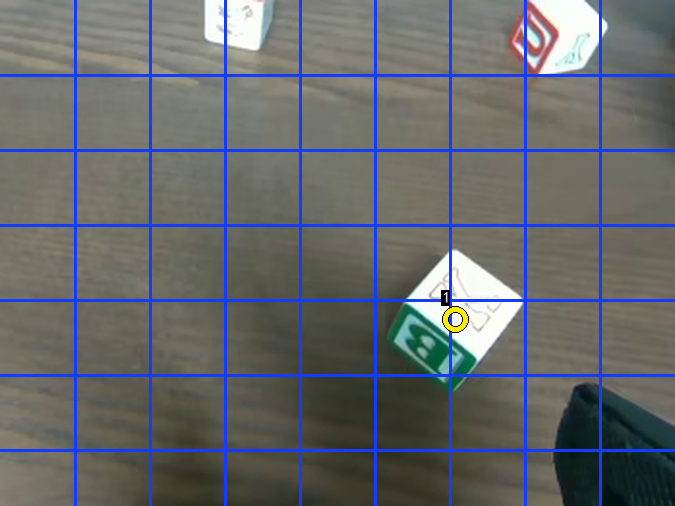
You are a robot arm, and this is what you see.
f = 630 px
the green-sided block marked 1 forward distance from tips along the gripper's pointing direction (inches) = 3.7
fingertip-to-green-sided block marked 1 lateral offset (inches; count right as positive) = +2.5
